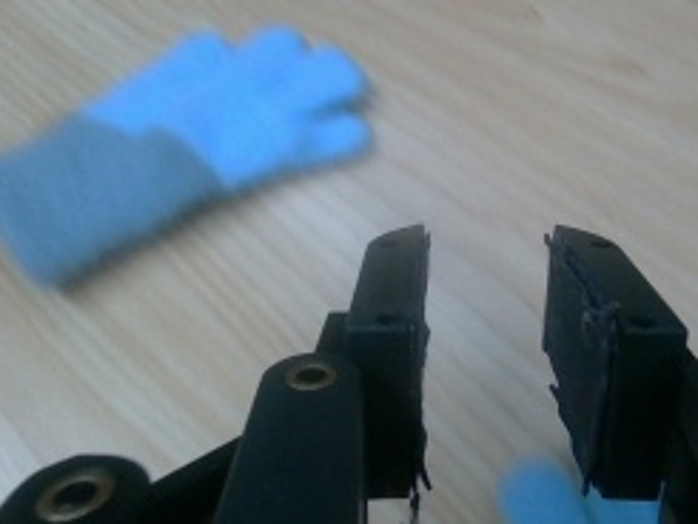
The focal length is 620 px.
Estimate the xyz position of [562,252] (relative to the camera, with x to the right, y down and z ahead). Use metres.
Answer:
(0.033, -0.002, 0.092)

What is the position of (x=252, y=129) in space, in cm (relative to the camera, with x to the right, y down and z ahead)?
(-3.1, -4.4, 21.2)

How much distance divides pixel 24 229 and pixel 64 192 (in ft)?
0.051

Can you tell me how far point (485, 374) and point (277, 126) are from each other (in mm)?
107

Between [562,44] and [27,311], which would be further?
[562,44]

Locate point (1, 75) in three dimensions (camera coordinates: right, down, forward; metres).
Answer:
(-0.133, -0.072, 0.256)

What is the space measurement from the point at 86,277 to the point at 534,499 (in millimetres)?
148

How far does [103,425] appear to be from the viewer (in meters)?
0.180

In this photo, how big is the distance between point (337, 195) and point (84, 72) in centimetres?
11.8

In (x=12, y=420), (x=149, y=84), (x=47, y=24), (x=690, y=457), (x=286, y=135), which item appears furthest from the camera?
(x=47, y=24)

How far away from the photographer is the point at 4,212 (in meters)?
0.196

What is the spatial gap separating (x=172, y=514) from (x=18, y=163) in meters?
0.175

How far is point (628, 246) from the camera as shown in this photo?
0.189m

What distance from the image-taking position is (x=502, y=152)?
213 mm

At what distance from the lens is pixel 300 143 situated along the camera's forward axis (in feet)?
0.695

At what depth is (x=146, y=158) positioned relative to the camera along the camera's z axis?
20.2 cm

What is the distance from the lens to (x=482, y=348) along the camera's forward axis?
0.178m

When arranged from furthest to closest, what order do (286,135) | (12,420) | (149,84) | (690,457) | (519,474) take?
(149,84)
(286,135)
(12,420)
(519,474)
(690,457)

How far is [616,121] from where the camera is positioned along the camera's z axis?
21.5 centimetres

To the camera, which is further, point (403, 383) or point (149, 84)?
point (149, 84)

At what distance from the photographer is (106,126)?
0.712ft

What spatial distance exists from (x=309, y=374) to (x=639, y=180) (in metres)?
0.169

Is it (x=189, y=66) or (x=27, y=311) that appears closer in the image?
(x=27, y=311)
